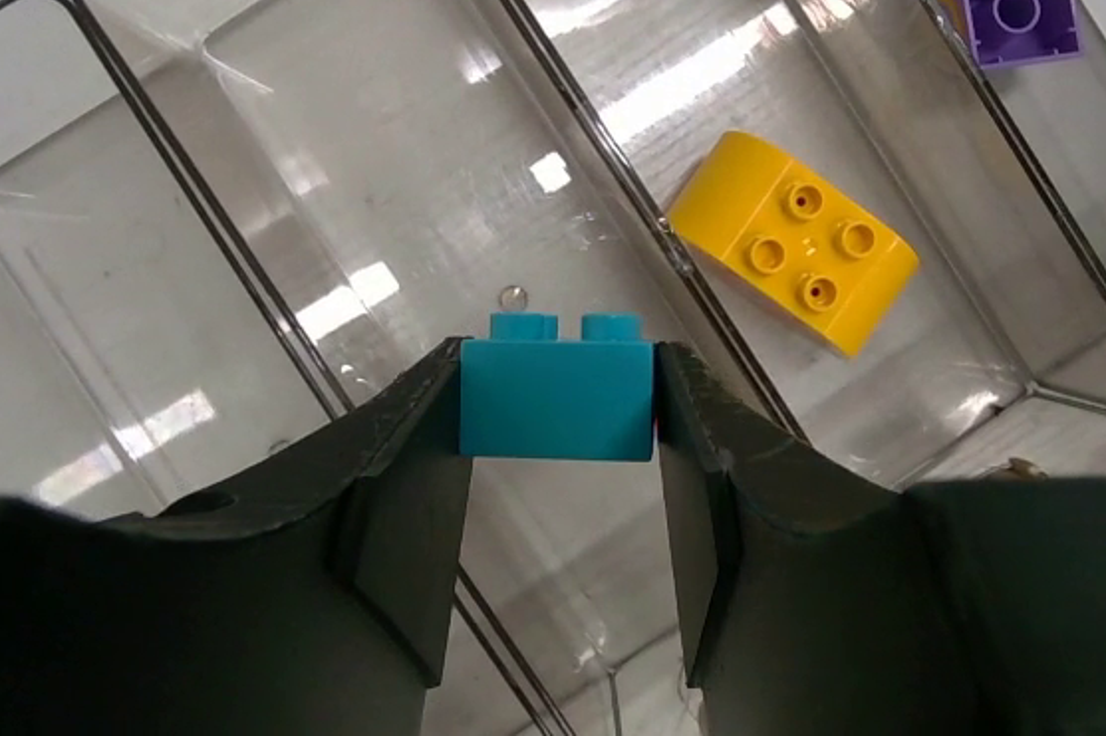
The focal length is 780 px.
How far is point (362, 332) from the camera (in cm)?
22.5
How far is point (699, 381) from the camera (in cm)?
11.7
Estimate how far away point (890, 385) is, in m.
0.234
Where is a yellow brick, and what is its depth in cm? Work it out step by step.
Location: (753, 209)
Edges: (697, 169), (888, 305)
Apparent size = √((888 − 697)² + (305 − 169)²) = 234 px
Real size ≈ 5.9 cm
Distance = focal length × real size ÷ apparent size = 780 × 5.9 ÷ 234 = 19.7 cm
